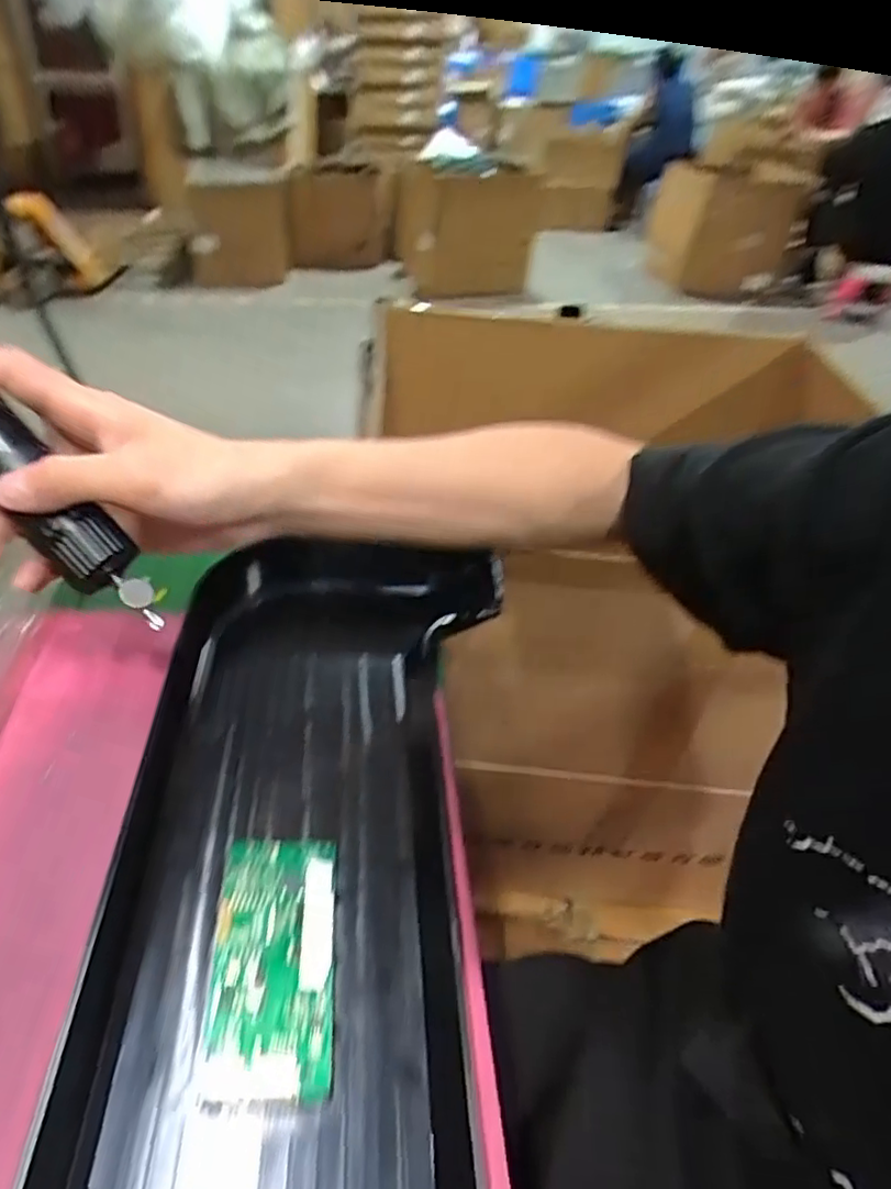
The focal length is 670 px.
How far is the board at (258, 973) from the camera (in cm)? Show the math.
Endpoints: (268, 839), (264, 1103)
Real size ≈ 10.7 cm
Size in pixels = sqrt((268 - 264)^2 + (1103 - 839)^2) = 264 px
Distance = focal length * real size / size in pixels = 670 * 10.7 / 264 = 27.2 cm
